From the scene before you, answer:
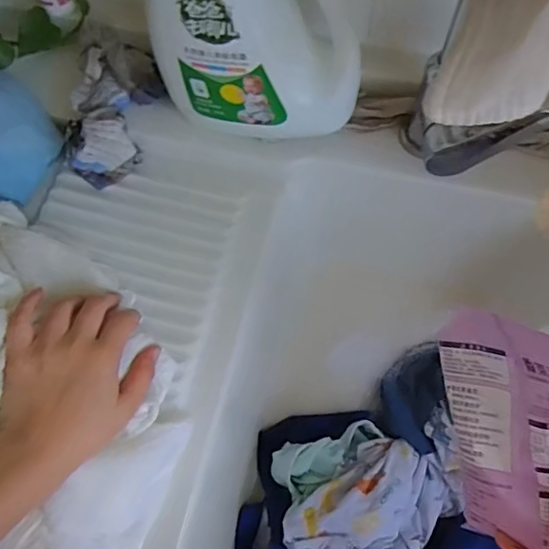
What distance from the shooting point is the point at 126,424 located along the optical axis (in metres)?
0.407

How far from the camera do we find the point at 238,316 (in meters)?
0.509

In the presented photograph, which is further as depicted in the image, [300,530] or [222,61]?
[300,530]

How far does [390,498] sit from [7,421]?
367mm

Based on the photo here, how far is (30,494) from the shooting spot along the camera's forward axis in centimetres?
35.7

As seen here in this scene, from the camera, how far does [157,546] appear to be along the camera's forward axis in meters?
0.431

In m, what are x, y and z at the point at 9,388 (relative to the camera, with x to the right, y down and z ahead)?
(-0.181, 0.078, 0.382)

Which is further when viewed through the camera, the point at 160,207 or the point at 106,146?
the point at 160,207

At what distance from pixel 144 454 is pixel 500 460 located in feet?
0.863

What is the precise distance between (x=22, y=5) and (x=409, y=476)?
2.033 ft

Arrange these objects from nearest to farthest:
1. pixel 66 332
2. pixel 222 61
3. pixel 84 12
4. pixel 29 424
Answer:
1. pixel 29 424
2. pixel 66 332
3. pixel 222 61
4. pixel 84 12

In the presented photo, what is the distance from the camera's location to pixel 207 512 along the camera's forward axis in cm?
48.6

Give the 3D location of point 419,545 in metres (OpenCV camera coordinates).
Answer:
(0.150, 0.279, 0.556)

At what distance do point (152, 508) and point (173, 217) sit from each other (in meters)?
0.288

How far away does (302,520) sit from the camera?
0.528 meters

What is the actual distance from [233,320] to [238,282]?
38mm

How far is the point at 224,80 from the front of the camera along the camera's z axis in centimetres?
46.5

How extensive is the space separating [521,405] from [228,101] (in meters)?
0.342

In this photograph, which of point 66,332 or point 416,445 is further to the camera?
point 416,445

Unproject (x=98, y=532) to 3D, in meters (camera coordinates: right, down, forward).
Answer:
(-0.127, 0.186, 0.400)

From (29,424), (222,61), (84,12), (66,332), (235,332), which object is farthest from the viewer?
(84,12)

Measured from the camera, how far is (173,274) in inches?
21.70

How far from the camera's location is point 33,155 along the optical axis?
1.783ft
